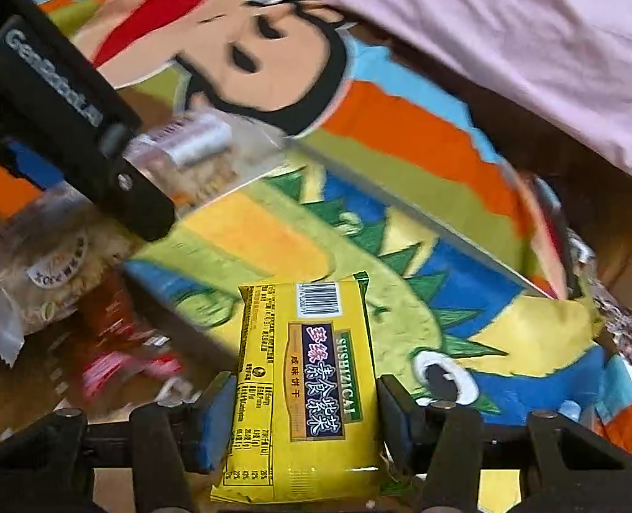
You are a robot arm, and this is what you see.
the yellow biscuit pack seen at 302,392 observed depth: 5.3 inches
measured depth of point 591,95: 19.6 inches
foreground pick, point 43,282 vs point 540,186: point 43,282
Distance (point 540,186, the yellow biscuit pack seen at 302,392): 21.1 inches
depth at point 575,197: 28.3 inches
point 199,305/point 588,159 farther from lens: point 588,159
